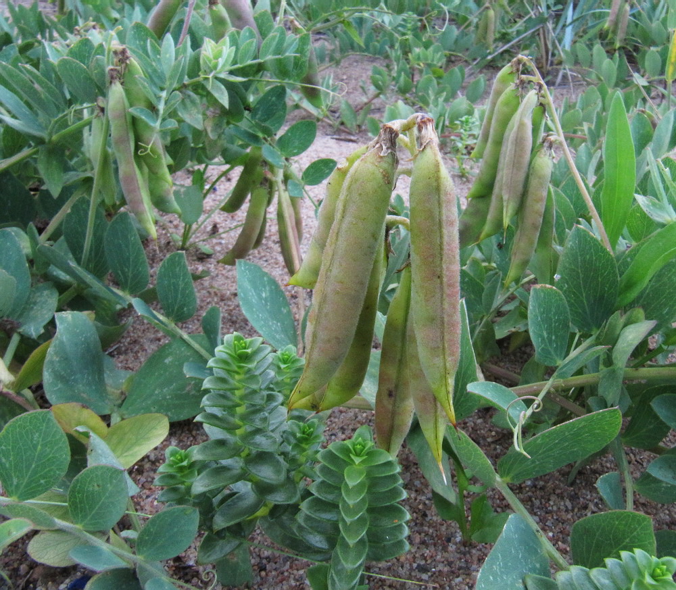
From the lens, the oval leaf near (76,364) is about 8.5 in away.
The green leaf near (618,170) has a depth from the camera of 8.4 in.
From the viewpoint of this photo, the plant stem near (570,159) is 8.5 in away.
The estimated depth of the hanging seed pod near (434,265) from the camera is 6.0 in.
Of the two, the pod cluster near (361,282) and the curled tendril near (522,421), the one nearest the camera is the pod cluster.
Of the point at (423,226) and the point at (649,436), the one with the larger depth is the point at (649,436).
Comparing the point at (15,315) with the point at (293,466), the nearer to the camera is the point at (293,466).
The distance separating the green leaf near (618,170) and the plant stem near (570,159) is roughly 0.4 in.
